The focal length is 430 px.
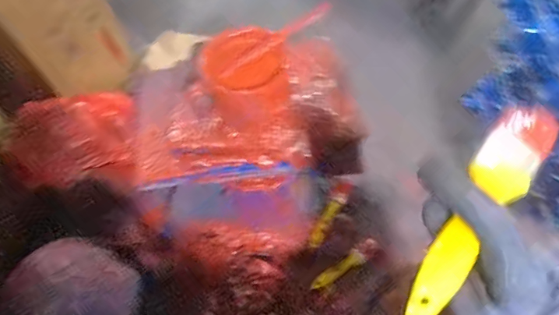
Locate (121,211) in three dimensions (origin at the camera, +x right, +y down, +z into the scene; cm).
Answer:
(-33.3, 11.3, 92.7)

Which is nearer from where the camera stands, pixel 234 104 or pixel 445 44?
pixel 234 104

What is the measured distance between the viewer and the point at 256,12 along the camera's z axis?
1822 millimetres

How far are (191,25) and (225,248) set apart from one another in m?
1.230

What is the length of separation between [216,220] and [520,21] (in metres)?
0.665

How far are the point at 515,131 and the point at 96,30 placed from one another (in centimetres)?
113.3

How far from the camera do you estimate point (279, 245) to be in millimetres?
895

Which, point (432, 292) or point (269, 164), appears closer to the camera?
point (432, 292)

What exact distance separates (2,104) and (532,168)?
0.920 m

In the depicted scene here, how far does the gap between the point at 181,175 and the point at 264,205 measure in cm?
20.9

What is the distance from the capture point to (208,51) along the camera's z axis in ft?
2.390

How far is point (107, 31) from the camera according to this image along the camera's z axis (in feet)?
3.862

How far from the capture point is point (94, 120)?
2.767 feet

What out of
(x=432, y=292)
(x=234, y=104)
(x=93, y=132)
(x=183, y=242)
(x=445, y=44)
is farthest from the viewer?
(x=445, y=44)

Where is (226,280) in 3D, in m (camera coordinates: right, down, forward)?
(-0.110, 0.253, 0.908)

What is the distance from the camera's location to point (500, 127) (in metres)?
0.279

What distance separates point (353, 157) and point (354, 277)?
0.273 meters

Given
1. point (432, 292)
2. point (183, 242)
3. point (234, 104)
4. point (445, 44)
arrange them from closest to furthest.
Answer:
point (432, 292) → point (234, 104) → point (183, 242) → point (445, 44)

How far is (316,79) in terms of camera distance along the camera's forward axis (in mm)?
757

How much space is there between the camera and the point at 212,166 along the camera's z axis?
2.421 ft

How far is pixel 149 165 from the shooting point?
2.461 feet

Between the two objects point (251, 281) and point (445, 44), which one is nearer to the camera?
point (251, 281)

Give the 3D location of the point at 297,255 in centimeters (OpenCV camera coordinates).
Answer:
(3.7, 19.6, 87.8)
